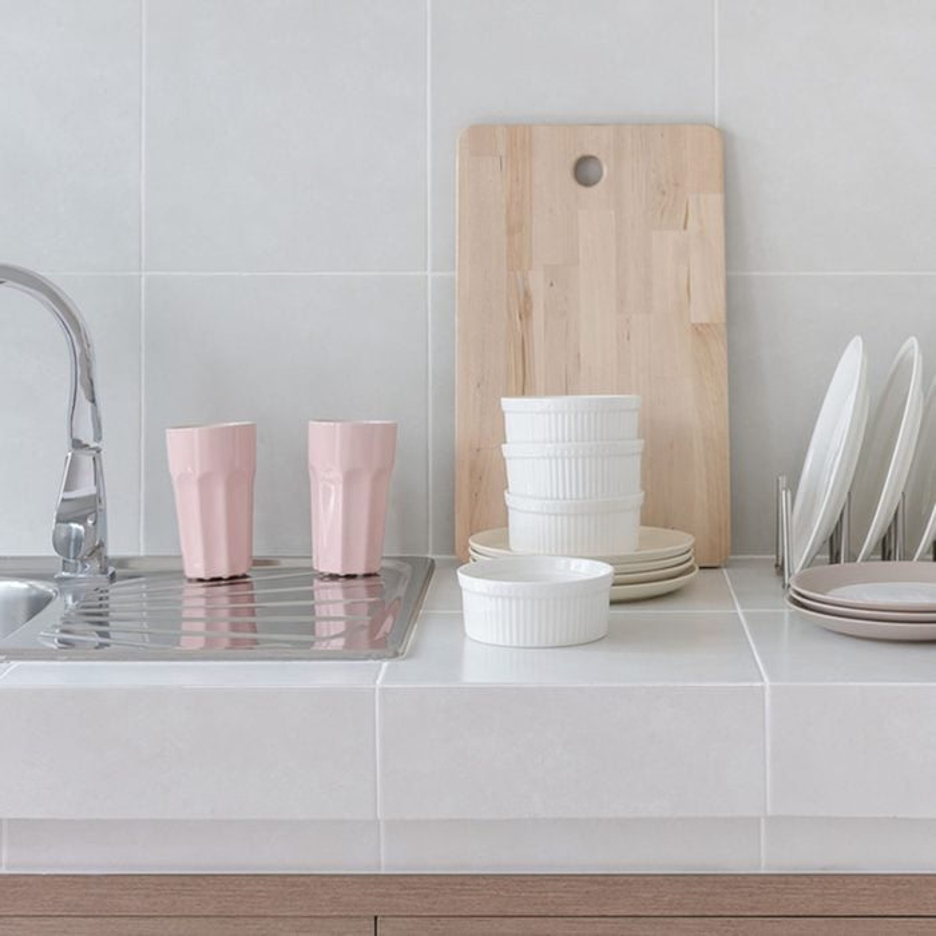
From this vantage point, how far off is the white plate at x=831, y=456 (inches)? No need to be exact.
Looks like 67 in.

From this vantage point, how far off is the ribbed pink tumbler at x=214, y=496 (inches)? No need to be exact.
Looks like 69 in.

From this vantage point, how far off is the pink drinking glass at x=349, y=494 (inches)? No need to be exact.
Looks like 68 in.

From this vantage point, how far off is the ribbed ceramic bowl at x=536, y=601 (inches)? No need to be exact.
Looks like 59 in.

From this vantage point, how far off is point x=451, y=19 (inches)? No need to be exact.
Looks like 73 in.

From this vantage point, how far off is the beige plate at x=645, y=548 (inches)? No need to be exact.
Looks like 67 in.

